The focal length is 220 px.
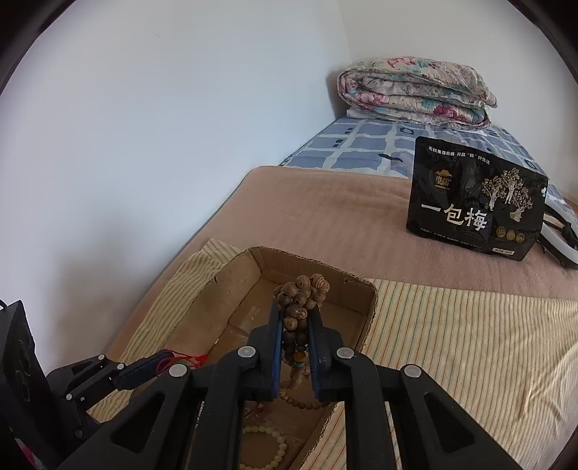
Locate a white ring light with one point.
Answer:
(560, 234)

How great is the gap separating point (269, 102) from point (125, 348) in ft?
2.208

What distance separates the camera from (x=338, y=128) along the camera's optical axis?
2.644 ft

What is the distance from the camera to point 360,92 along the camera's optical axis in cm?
75.5

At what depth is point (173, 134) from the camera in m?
0.334

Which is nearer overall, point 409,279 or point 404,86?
point 409,279

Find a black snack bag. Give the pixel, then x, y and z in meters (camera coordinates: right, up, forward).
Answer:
[472,209], at (0.258, 0.060, 0.233)

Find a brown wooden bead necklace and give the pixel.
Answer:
(302,293)

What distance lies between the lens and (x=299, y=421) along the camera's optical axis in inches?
6.73

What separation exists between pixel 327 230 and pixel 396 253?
0.118m

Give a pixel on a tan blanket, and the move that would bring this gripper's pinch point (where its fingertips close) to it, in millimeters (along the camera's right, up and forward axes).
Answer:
[326,217], offset (60, 95, 253)

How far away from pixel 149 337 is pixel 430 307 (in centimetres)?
39.5

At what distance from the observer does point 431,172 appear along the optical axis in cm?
24.7

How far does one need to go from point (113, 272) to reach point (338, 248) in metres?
0.381

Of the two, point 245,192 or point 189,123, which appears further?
point 245,192

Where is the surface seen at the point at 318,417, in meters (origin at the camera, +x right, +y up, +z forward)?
(0.027, -0.161, 0.171)

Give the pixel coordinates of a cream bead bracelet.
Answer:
(267, 445)

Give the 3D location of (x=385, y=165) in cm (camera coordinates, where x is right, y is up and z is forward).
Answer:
(24.0, 21.7, 49.4)

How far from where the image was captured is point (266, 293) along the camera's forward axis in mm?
285

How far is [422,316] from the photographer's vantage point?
0.220 meters

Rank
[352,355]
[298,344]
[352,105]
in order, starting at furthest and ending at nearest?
1. [352,105]
2. [298,344]
3. [352,355]

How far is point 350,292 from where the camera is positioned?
223 millimetres
